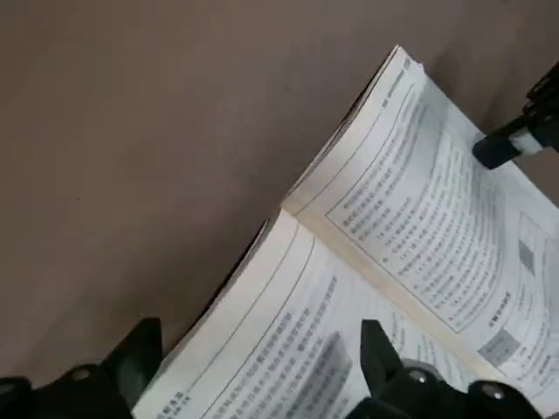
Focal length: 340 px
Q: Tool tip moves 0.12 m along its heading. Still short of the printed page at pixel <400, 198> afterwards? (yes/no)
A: no
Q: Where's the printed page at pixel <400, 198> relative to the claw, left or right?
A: Right, as far as I can tell.
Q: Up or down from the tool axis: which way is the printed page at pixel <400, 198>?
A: Shift up.
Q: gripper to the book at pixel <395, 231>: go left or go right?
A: The book at pixel <395, 231>? right.
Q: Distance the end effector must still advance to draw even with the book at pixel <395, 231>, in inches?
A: Approx. 1.9 in.
